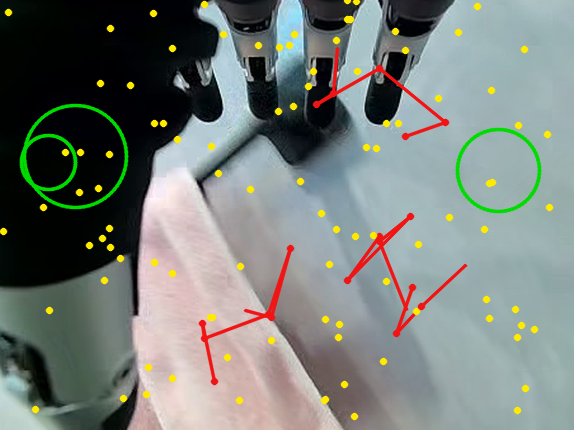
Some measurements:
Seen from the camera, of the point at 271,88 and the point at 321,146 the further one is the point at 321,146.
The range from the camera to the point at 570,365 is 29.5 cm.
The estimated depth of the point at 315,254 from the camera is 36.3 cm.
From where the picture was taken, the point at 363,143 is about 33.3 cm away.
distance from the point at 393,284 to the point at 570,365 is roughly 13.7 cm
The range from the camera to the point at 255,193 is 36.8 cm.
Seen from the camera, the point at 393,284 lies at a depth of 34.3 cm.
